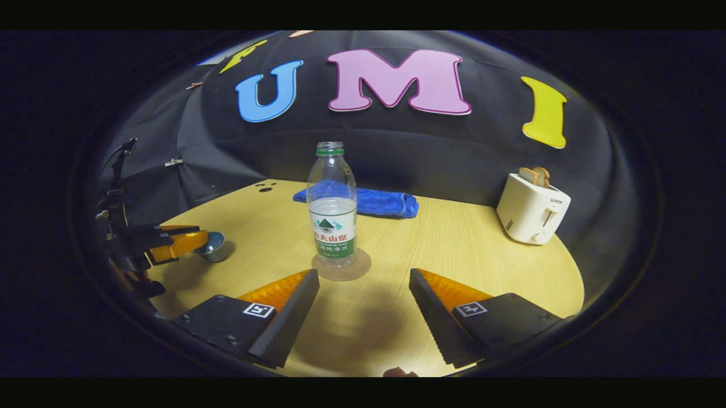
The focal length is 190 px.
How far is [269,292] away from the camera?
0.100 metres

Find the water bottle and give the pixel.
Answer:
(333, 210)

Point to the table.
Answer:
(454, 255)

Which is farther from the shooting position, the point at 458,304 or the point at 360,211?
the point at 360,211

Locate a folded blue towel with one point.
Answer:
(368,202)

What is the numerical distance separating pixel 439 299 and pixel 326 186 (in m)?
0.172

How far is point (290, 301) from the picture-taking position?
9.1cm

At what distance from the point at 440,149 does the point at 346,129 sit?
0.290 m

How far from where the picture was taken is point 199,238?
231 millimetres

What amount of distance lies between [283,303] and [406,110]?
21.77 inches

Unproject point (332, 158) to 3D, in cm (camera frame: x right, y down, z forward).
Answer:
(-2.9, -8.2, 20.2)

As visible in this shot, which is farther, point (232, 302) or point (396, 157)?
point (396, 157)

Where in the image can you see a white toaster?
[532, 209]

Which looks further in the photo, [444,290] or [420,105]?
[420,105]

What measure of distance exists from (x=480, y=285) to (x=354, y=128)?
55.6cm

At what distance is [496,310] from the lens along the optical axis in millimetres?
63

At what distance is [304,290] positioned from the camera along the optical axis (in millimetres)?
109

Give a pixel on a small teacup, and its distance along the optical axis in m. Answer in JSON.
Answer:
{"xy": [213, 248], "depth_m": 0.261}

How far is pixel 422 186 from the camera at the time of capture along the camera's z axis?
570 millimetres

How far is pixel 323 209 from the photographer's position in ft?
0.723

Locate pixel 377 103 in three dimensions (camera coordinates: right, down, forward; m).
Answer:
(0.054, -0.380, 0.431)

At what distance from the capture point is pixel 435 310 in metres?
0.088

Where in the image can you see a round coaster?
[341,272]
